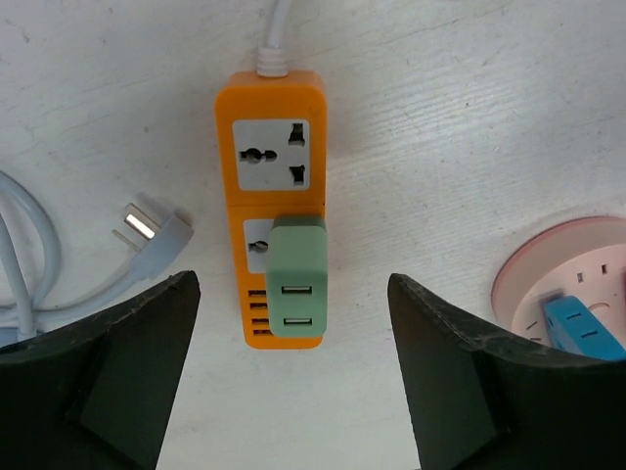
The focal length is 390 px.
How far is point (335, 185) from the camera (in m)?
0.217
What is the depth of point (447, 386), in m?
0.087
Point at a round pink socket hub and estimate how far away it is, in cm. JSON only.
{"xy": [577, 258], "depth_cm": 20.8}
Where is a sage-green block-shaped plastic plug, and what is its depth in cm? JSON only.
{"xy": [296, 268], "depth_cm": 15.8}
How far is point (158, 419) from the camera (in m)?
0.115
